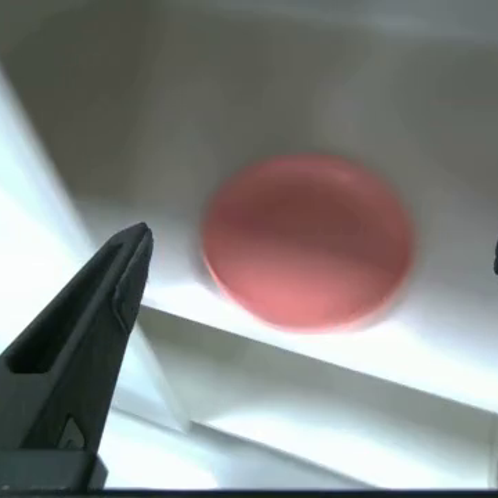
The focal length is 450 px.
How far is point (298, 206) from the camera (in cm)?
35.9
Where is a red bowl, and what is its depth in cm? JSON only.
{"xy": [307, 234], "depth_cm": 34.6}
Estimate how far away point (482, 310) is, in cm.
32.0
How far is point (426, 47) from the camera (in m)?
0.50
